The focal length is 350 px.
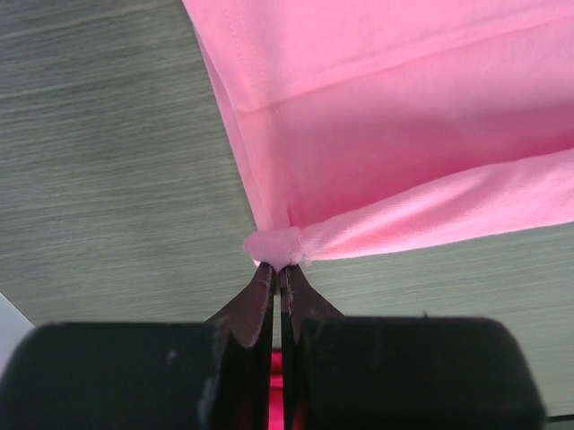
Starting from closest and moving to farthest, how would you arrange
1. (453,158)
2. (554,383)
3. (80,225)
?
(453,158) < (80,225) < (554,383)

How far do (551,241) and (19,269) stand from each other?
0.374 metres

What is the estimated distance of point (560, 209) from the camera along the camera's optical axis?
0.216m

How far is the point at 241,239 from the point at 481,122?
0.516ft

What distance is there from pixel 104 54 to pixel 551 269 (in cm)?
32.2

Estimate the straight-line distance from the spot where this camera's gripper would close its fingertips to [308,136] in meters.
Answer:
0.076

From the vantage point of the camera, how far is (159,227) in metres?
0.226

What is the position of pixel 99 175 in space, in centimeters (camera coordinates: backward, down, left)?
(-20.1, -2.4, 10.9)

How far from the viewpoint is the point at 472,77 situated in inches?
6.84

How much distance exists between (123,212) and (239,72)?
0.115m

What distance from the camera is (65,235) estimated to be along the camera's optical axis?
22.8 cm

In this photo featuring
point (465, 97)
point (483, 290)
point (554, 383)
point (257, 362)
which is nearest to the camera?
point (257, 362)

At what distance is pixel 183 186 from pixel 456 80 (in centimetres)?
15.8

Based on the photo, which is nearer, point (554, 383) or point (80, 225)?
point (80, 225)

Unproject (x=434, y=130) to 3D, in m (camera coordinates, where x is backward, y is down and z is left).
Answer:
(-0.190, -0.047, -0.080)

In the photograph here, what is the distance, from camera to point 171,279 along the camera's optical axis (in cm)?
25.6

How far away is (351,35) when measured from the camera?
16.0 centimetres

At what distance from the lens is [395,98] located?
0.179 metres

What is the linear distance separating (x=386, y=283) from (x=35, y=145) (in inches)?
9.53

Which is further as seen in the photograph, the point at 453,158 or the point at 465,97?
the point at 453,158

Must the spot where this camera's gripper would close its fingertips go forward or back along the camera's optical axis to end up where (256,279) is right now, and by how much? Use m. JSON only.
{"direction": "back", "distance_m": 0.035}

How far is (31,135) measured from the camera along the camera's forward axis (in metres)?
0.185

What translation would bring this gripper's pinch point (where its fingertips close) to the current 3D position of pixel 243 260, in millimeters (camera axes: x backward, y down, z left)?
(-97, 12, 28)

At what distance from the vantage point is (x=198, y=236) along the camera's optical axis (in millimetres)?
232

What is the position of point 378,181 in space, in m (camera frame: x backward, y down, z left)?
(-0.208, -0.021, -0.054)

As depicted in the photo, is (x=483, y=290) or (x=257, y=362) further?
(x=483, y=290)

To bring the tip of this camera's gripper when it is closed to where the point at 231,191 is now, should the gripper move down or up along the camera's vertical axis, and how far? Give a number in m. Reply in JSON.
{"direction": "up", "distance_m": 0.034}
